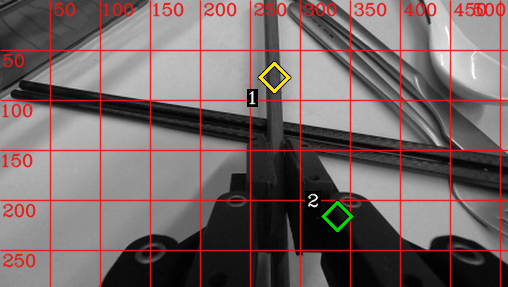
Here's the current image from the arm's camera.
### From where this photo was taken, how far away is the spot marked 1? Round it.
12 centimetres.

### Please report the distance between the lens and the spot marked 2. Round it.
6 centimetres.

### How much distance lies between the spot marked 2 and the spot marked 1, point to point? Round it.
8 centimetres.

